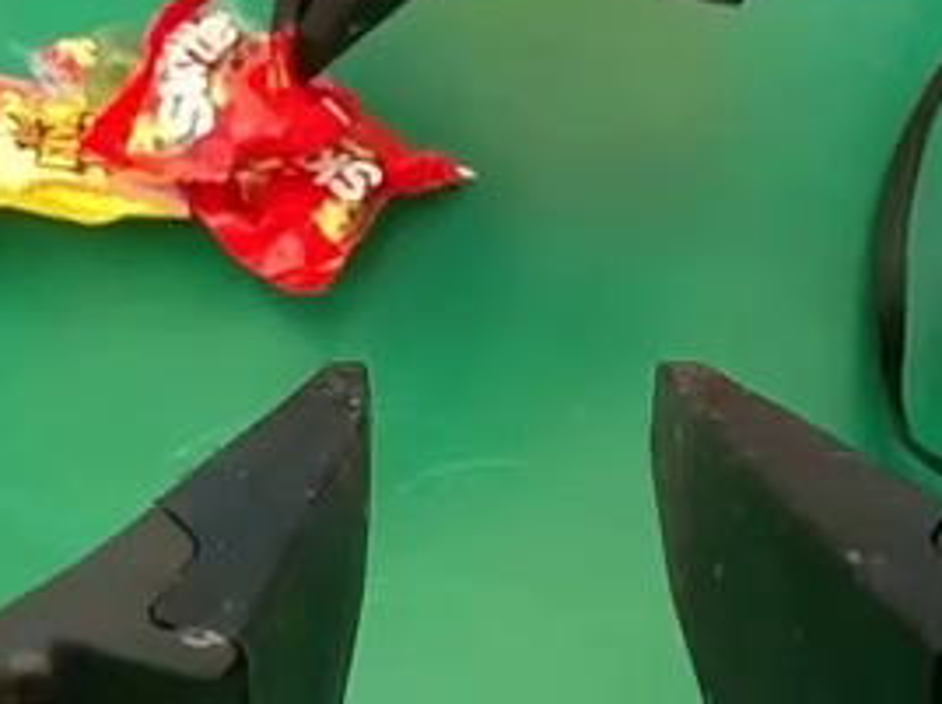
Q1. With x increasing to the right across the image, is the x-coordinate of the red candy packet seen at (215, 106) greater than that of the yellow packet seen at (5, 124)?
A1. yes

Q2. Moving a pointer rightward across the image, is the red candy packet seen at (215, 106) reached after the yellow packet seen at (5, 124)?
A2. yes

